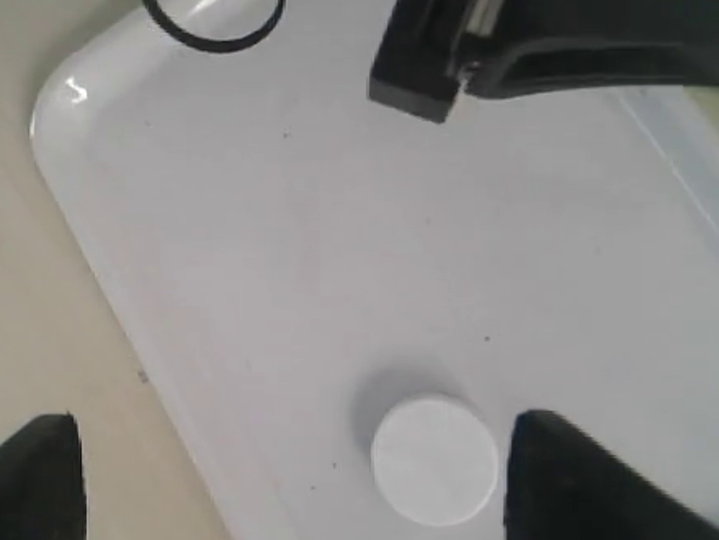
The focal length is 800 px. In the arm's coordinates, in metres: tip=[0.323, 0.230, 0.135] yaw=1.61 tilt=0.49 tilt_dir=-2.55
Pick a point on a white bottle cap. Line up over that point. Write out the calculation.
White bottle cap: pixel (437, 460)
Going straight down, the gripper lands at: (411, 372)
Gap right in the image ≈ 0.009 m
Gap up in the image ≈ -0.027 m
Image right, in the arm's axes = (cos(yaw), sin(yaw)) = (cos(1.61), sin(1.61)) = (-0.039, 0.999)
Image up, in the arm's axes = (-sin(yaw), cos(yaw)) = (-0.999, -0.039)
Move = gap right × image right + gap up × image up = 0.009 × (-0.039, 0.999) + (-0.027) × (-0.999, -0.039) = (0.027, 0.010) m
Target = tip + move = (0.323, 0.230) + (0.027, 0.010) = (0.350, 0.240) m
Distance to move = √(0.027² + 0.010²) = 0.029 m
Lined up before moving (within 0.02 m)? 0.029 ≥ 0.02, so no
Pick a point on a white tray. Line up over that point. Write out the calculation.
White tray: pixel (260, 215)
Going straight down, the gripper lands at: (411, 372)
Gap right in the image ≈ -0.058 m
Gap up in the image ≈ 0.056 m
Image right, in the arm's axes = (cos(yaw), sin(yaw)) = (cos(1.61), sin(1.61)) = (-0.039, 0.999)
Image up, in the arm's axes = (-sin(yaw), cos(yaw)) = (-0.999, -0.039)
Move = gap right × image right + gap up × image up = -0.058 × (-0.039, 0.999) + 0.056 × (-0.999, -0.039) = (-0.054, -0.060) m
Target = tip + move = (0.323, 0.230) + (-0.054, -0.060) = (0.269, 0.170) m
Distance to move = √((-0.054)² + (-0.060)²) = 0.081 m
Lined up before moving (within 0.02 m)? 0.081 ≥ 0.02, so no
